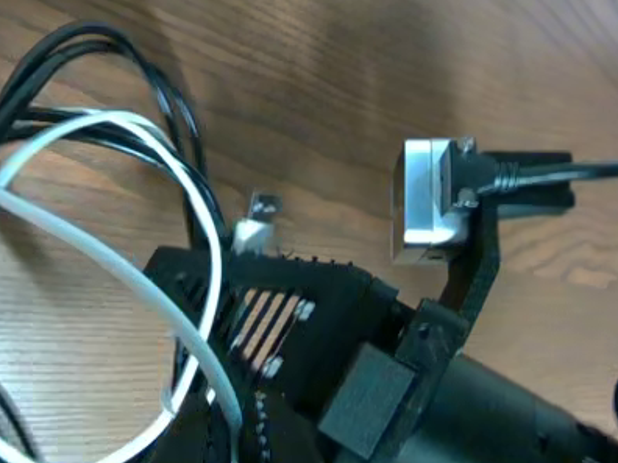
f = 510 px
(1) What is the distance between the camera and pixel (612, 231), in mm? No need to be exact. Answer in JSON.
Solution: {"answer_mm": 599}
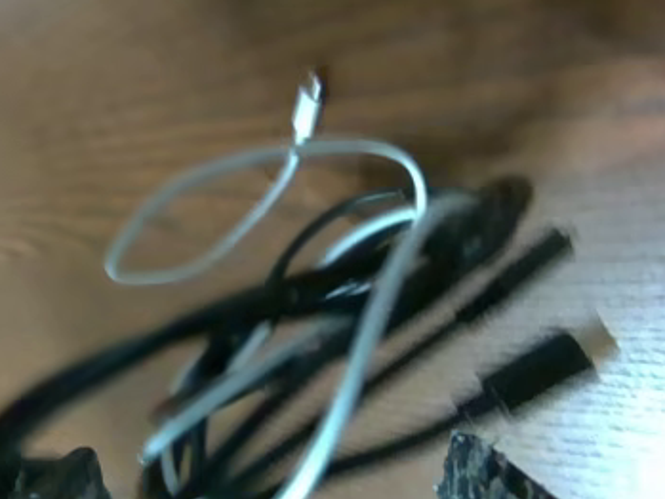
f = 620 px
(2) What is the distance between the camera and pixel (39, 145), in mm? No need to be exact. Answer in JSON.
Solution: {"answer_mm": 399}
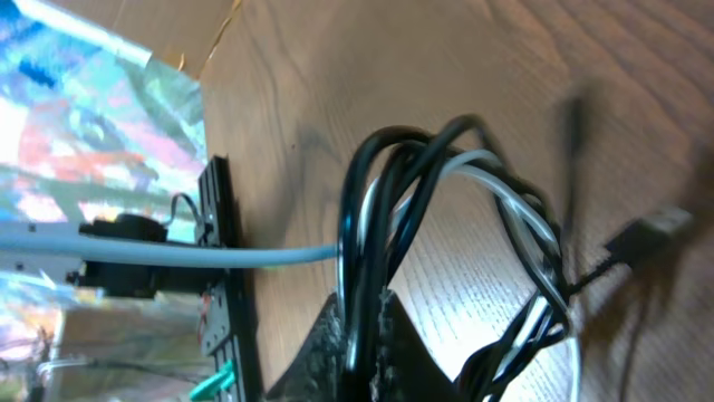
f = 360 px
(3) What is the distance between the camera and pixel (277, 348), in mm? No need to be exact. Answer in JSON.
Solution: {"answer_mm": 377}
